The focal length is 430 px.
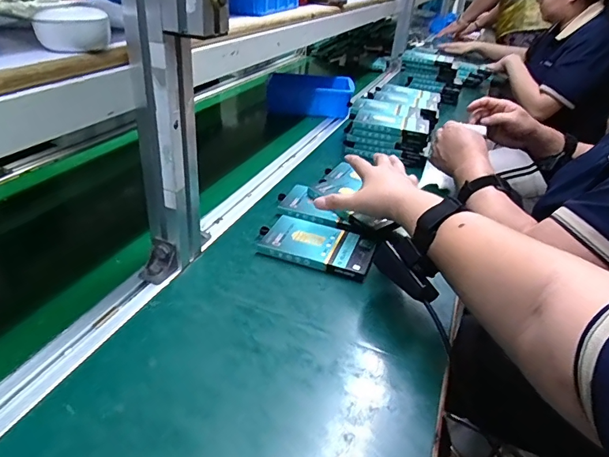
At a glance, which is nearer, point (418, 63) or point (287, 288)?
point (287, 288)

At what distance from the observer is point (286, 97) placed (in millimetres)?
1003

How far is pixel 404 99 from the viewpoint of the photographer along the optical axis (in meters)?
0.909

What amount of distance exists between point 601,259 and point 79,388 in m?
0.514

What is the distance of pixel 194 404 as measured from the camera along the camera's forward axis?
13.89 inches

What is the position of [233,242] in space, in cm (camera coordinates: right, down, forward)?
(-9.2, 1.7, 55.3)

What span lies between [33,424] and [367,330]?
0.297 meters

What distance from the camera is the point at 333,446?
1.085 ft

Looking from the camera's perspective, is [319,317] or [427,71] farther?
[427,71]

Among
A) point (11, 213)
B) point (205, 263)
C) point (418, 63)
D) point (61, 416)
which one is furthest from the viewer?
point (418, 63)

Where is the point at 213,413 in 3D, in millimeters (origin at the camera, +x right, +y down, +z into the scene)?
(-74, 150, 347)

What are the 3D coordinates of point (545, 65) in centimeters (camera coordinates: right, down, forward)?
(75.2, -50.8, 133.5)

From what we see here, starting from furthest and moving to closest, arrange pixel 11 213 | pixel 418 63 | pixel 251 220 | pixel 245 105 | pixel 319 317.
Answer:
pixel 245 105 > pixel 418 63 > pixel 11 213 > pixel 251 220 > pixel 319 317

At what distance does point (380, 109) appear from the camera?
0.850 m

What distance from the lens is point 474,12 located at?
173.2cm

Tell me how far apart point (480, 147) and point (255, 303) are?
1.440 ft

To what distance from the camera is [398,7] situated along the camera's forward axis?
1335mm

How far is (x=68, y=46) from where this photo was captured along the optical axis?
1.133 ft

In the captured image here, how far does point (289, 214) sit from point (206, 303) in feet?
0.634

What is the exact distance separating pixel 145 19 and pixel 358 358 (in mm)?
354

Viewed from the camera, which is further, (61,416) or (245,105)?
(245,105)

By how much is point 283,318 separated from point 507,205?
33.4 centimetres

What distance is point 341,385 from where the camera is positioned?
378mm
